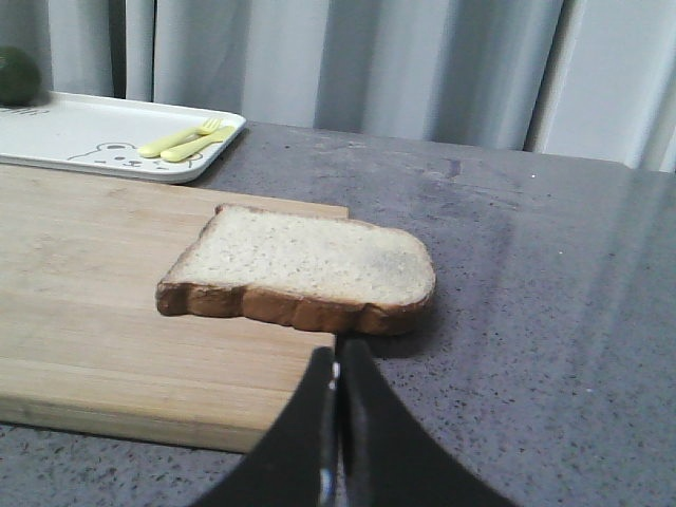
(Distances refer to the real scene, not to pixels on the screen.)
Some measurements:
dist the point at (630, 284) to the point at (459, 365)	0.187 meters
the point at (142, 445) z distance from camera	0.202 meters
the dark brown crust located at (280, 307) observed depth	0.254 meters
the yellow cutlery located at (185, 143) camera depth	0.569 meters
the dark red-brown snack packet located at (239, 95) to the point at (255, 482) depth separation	no dark red-brown snack packet visible
